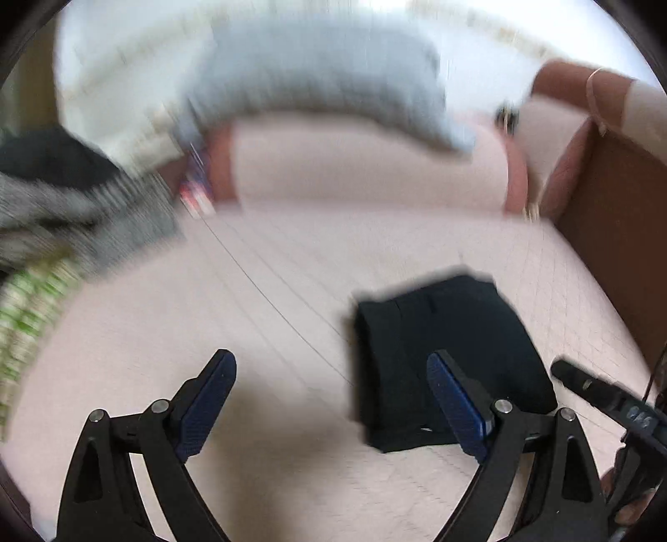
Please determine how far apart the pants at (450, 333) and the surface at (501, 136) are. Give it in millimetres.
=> ~604 millimetres
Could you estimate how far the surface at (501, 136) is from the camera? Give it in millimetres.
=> ~488 millimetres
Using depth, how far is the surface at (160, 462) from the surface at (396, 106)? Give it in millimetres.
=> ~548 millimetres
